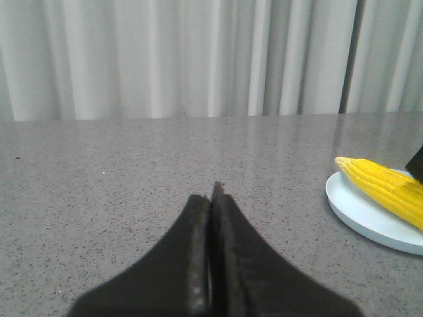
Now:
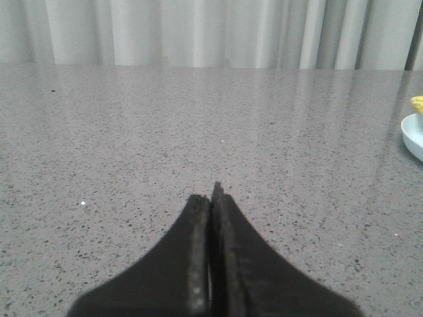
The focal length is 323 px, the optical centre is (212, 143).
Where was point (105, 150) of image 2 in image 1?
[72, 227]
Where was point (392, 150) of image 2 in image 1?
[320, 208]
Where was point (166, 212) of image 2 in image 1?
hidden
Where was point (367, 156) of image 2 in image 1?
[300, 216]
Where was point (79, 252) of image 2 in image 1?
out of view
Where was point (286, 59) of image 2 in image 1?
[236, 107]
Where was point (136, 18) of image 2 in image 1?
[95, 76]
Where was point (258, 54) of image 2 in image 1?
[211, 105]
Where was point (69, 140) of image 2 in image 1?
[38, 219]
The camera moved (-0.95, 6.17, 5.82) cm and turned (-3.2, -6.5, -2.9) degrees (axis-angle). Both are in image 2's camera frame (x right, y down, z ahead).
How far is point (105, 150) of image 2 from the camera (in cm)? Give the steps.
Match in image 1: (72, 227)
Lens distortion: small
Corrected for the turn = (72, 227) rotated by (3.2, 6.5, 2.9) degrees = (112, 199)
Disparity in y = 199 - 150 = 49 px
Pixels from centre = 199 - 143 = 56 px
Depth = (focal length × move down - pixels from centre × move ahead) / disparity = (323 × 6.17 - 56 × 5.82) / 49 = (1992.91 - 325.92) / 49 = 1666.99 / 49 = 34.0 cm
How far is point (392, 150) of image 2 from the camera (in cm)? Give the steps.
Match in image 1: (320, 208)
Lens distortion: small
Corrected for the turn = (320, 208) rotated by (3.2, 6.5, 2.9) degrees = (358, 198)
Disparity in y = 198 - 150 = 48 px
Pixels from centre = 198 - 143 = 55 px
Depth = (focal length × move down - pixels from centre × move ahead) / disparity = (323 × 6.17 - 55 × 5.82) / 48 = (1992.91 - 320.1) / 48 = 1672.81 / 48 = 34.9 cm
